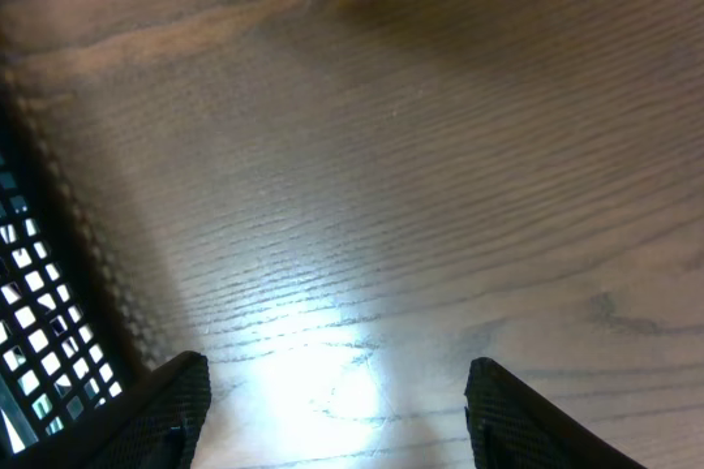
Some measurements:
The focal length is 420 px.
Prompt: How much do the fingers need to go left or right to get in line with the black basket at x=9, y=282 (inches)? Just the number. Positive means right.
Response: -5.6

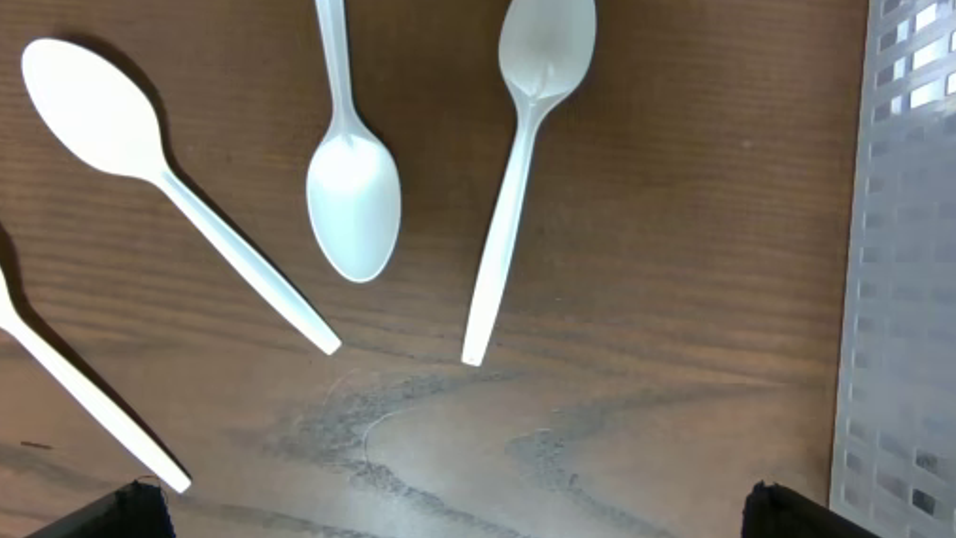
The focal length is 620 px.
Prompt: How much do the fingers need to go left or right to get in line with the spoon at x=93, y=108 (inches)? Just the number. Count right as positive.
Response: -5.6

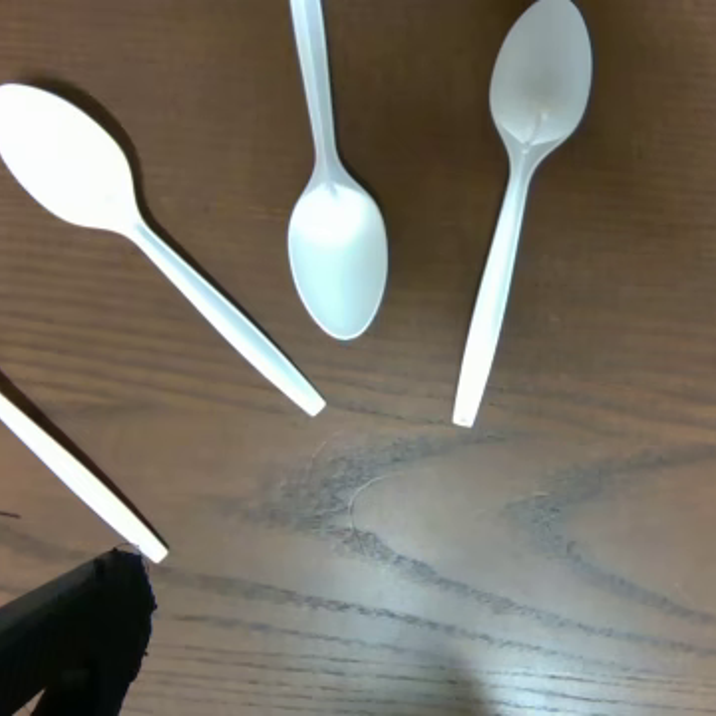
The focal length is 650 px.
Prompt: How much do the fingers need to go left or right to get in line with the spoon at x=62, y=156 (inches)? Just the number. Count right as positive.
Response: -5.8

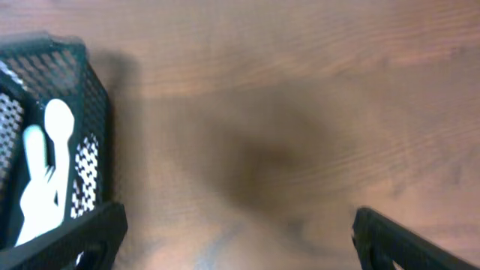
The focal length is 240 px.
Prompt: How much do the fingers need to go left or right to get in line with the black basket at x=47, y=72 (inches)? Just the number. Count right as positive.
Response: -9.1

